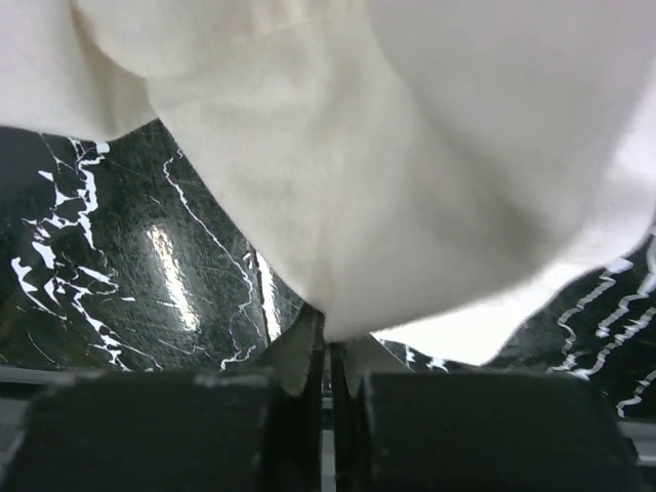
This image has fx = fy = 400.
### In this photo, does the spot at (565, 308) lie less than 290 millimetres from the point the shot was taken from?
yes

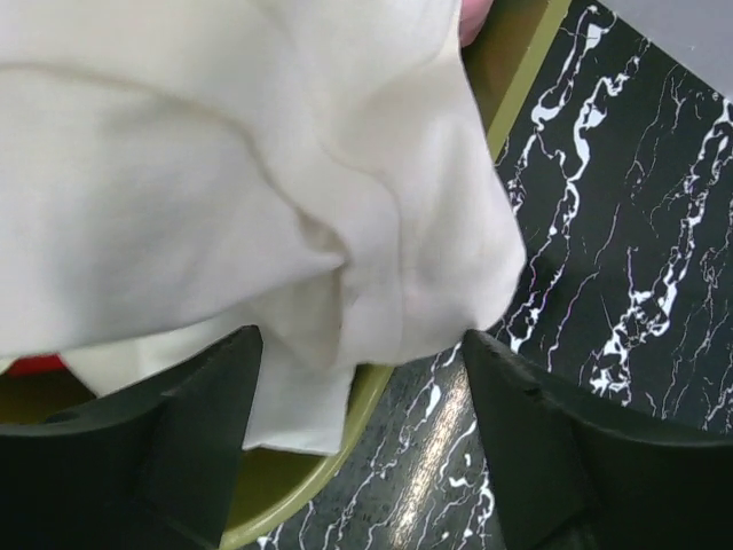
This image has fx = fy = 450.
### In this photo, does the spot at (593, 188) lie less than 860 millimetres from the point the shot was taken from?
yes

